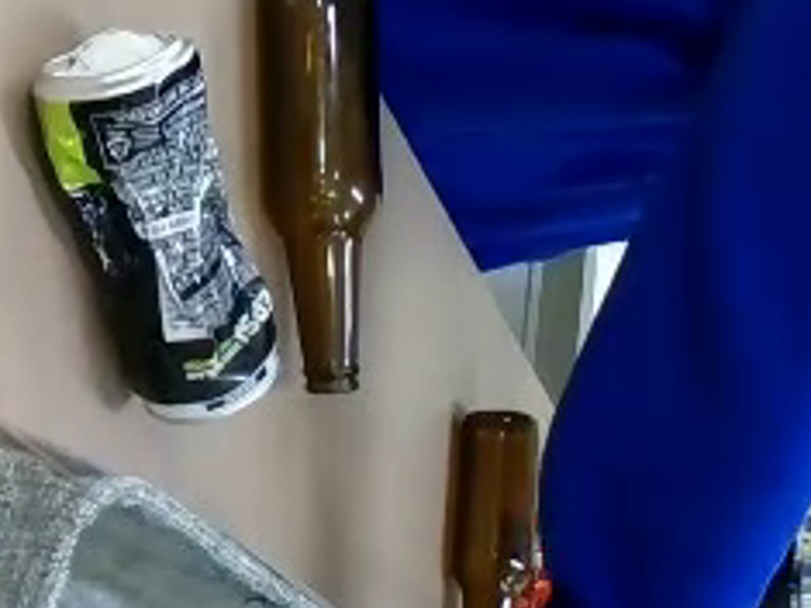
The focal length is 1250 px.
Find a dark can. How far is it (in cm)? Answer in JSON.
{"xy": [122, 105], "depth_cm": 38.1}
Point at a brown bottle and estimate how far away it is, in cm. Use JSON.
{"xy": [312, 46], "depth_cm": 54.1}
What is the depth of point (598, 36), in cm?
72.0
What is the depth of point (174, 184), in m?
0.409
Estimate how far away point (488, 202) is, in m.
0.852
